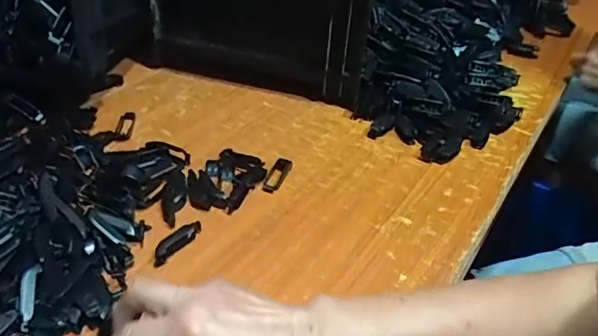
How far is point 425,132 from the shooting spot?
0.620 metres

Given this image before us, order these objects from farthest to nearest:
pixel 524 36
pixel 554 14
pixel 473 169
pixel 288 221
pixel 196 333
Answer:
pixel 554 14
pixel 524 36
pixel 473 169
pixel 288 221
pixel 196 333

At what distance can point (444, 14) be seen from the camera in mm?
739

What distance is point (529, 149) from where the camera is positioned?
630 millimetres

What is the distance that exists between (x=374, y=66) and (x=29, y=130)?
0.430 meters

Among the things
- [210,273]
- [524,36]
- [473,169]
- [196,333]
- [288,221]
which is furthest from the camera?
[524,36]

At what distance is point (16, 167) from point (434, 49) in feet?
1.754

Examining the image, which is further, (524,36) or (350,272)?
(524,36)

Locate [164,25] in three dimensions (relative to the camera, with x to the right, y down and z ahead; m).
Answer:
(-0.189, -0.200, 0.710)

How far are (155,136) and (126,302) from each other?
311 millimetres

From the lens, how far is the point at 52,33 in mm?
552

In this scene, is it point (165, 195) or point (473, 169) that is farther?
point (473, 169)

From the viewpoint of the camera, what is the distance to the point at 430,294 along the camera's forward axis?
35.5 centimetres

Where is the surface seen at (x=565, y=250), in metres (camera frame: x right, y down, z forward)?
(0.375, 0.116, 0.711)

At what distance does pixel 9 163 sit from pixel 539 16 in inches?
35.89

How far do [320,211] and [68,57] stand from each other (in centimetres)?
32.5

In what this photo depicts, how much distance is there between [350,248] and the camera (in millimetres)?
488

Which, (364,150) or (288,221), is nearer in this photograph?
(288,221)

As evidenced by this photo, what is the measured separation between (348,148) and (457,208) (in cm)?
15.0

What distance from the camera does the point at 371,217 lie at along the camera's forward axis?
522 mm

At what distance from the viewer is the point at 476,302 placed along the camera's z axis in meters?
0.348

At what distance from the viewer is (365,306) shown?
34.3 centimetres

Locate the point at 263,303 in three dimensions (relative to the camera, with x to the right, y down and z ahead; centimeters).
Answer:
(-2.4, 9.1, 33.9)
